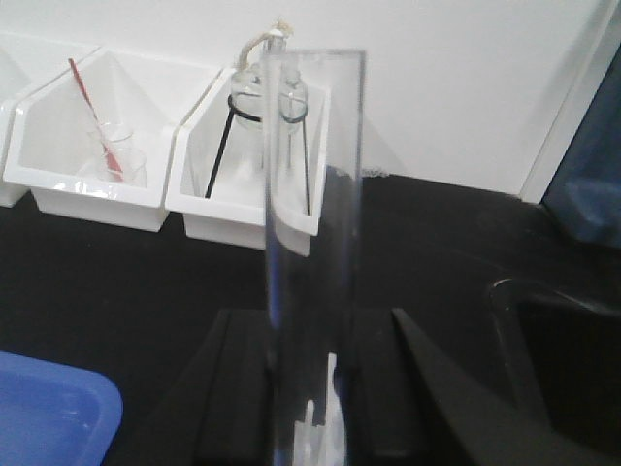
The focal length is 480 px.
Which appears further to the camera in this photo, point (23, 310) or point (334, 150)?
point (23, 310)

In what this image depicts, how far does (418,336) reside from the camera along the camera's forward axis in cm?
9.9

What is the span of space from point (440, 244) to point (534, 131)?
0.20 metres

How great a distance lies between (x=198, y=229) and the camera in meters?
0.51

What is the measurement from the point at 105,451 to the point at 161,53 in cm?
47.7

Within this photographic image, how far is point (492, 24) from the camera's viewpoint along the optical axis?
21.82 inches

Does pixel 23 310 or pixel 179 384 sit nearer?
pixel 179 384

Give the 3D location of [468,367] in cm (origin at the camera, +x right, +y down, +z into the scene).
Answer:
(13.9, 13.3, 43.4)

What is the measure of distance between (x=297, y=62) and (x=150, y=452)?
0.07m

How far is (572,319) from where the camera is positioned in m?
0.51

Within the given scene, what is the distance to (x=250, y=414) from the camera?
0.255ft

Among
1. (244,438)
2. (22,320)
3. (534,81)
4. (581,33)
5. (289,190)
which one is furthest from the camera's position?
(534,81)

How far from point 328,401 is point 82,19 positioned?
2.125 feet

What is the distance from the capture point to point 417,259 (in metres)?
0.54

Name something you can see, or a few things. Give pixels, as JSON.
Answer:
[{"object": "test tube", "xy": [313, 174]}]

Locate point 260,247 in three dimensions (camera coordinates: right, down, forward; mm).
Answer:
(-55, 31, 513)

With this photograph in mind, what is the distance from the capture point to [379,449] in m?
0.07

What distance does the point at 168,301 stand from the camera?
0.44m
